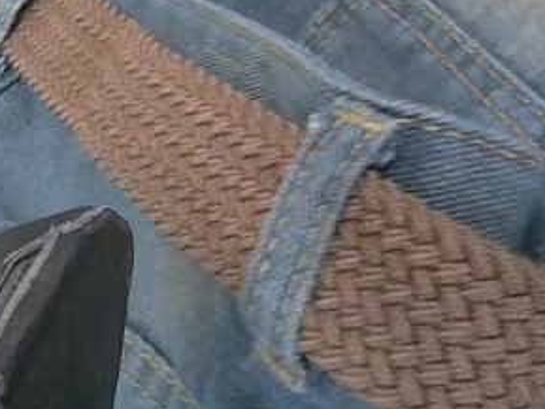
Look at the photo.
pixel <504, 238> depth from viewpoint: 11 centimeters
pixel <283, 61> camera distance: 13 centimeters
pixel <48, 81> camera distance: 17 centimeters
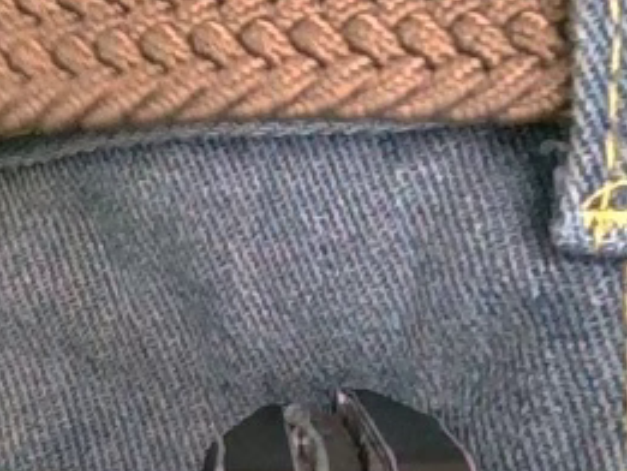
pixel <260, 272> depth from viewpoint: 10 centimeters
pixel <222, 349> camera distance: 10 centimeters
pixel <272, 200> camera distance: 10 centimeters
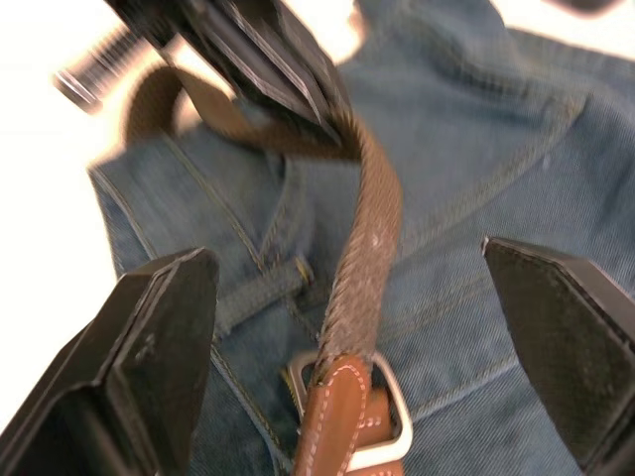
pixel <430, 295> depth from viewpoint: 18 centimeters
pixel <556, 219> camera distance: 21 centimeters
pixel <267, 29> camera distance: 12 centimeters
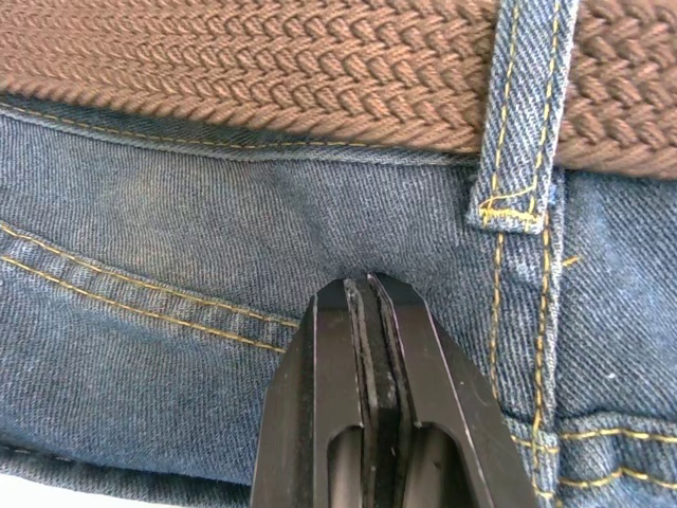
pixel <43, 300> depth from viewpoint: 11 centimeters
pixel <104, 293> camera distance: 11 centimeters
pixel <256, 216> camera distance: 10 centimeters
